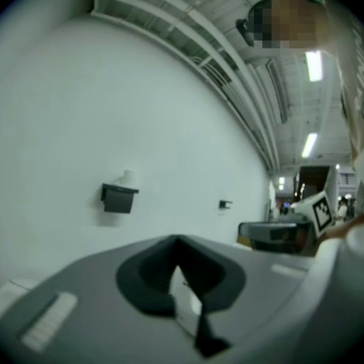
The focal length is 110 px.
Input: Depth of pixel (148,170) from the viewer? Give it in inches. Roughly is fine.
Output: It's roughly 25in from the lens.
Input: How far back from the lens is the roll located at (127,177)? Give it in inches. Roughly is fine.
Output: Close to 19in.
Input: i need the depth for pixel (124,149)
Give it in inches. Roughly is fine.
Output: That's 21in.
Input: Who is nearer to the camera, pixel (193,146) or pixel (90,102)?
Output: The nearer one is pixel (90,102).
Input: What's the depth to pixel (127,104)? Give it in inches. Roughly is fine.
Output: The depth is 21in.
